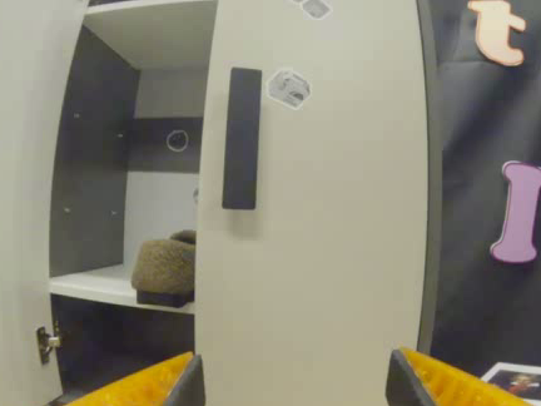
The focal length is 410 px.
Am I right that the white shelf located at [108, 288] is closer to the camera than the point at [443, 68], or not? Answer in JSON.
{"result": true}
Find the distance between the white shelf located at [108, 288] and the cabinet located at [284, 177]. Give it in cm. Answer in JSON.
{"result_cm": 28.4}
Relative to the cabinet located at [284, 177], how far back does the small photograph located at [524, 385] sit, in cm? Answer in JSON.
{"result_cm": 18.4}
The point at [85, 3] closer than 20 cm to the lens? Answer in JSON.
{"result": false}
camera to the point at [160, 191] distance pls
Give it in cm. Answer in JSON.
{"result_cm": 73.9}
